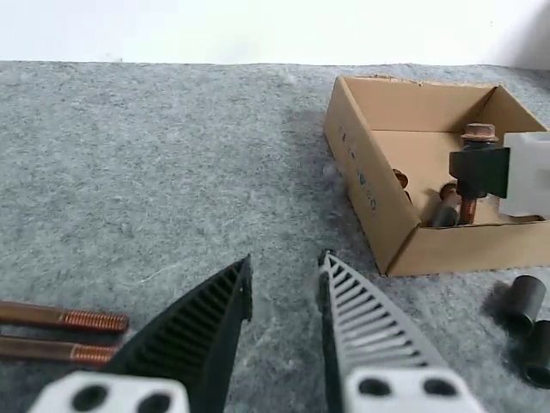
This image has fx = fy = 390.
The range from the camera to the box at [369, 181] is 25.4 centimeters.
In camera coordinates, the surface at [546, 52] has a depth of 49.4 centimeters.
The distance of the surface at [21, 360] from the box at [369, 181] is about 21.2 centimeters.
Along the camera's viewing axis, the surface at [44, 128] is 29.2 centimeters out.
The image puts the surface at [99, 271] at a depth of 21.3 centimeters.
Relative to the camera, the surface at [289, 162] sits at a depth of 30.7 centimeters.
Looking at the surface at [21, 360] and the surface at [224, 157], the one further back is the surface at [224, 157].
